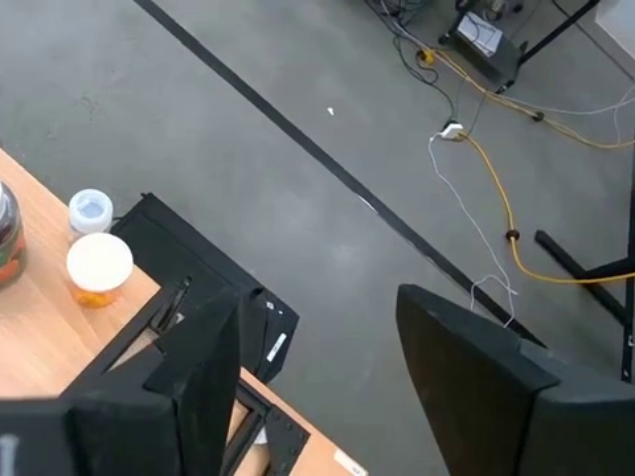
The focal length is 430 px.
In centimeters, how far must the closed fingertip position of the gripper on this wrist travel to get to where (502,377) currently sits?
4.9

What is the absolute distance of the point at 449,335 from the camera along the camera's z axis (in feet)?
0.272

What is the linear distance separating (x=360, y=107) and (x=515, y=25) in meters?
1.773

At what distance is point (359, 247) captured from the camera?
75.45 inches

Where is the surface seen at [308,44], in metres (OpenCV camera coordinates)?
(-0.050, -1.041, 2.314)

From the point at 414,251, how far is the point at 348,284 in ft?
1.450

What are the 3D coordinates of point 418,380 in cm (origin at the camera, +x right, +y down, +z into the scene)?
(2.2, 3.1, 9.6)

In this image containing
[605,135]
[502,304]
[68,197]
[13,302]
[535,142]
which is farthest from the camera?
[605,135]

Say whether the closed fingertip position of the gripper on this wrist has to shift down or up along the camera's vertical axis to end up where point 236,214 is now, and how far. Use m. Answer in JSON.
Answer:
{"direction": "up", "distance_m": 0.110}

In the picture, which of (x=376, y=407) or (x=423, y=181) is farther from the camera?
(x=423, y=181)

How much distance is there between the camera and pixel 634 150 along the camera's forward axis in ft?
11.746

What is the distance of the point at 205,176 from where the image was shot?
1.679 m

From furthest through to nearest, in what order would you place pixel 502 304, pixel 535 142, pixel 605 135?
pixel 605 135, pixel 535 142, pixel 502 304

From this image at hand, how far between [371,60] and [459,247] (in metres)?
1.186

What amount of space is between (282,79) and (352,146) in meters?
0.472

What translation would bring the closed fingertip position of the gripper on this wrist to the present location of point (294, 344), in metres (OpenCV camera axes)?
(-0.089, 0.372, 1.468)

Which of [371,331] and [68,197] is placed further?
[371,331]

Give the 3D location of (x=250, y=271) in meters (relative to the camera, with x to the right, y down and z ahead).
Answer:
(-0.254, 0.127, 1.610)

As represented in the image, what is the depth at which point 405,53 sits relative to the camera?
271.1 centimetres

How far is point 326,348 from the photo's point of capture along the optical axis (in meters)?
1.639

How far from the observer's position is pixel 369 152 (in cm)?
218.8

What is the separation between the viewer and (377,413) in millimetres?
1637

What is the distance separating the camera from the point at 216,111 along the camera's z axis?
1835 mm

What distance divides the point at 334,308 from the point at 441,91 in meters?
1.696

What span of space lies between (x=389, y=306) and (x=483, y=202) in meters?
0.980

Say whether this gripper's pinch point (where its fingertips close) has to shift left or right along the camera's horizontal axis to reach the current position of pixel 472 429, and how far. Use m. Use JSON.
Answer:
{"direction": "right", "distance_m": 0.025}

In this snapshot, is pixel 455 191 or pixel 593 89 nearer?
pixel 455 191
